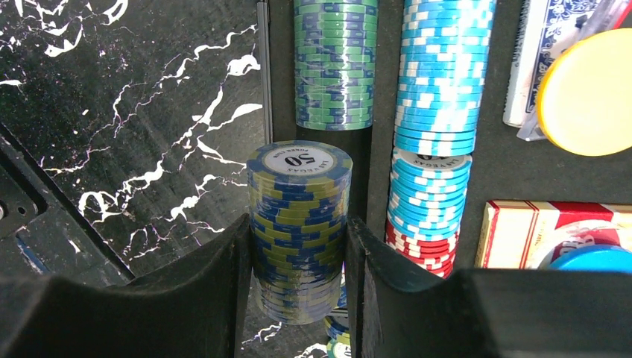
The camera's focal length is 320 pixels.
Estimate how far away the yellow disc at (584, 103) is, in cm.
13.1
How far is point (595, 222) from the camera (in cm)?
16.0
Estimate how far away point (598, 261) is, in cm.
15.3
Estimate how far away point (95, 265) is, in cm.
28.5
